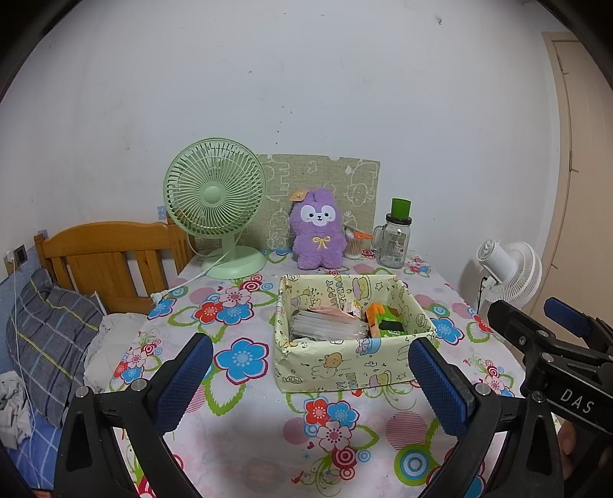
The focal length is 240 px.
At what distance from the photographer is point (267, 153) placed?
0.59 m

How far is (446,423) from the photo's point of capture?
0.06 m

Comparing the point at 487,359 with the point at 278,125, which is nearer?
the point at 487,359

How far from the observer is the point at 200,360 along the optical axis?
0.308 feet

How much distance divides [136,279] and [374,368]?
2.750ft

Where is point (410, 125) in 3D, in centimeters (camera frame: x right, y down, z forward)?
(30.7, -43.2, 57.1)

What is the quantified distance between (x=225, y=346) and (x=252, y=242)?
41.0 centimetres

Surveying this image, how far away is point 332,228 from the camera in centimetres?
59.1

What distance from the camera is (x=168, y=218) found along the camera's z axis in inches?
23.55

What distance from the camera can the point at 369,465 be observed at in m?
0.18

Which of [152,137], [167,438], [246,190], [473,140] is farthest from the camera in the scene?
[473,140]

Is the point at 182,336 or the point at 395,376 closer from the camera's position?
the point at 395,376

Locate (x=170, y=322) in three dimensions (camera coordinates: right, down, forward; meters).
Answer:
(-0.261, 0.103, 0.382)

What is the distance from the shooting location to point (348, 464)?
188mm

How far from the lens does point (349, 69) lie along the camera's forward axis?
19.10 inches

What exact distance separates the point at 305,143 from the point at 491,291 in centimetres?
80.3

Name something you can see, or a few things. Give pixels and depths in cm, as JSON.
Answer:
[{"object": "box", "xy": [345, 364], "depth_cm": 24.4}, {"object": "plush", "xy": [317, 234], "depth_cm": 57.9}]

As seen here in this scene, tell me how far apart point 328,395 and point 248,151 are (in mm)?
438
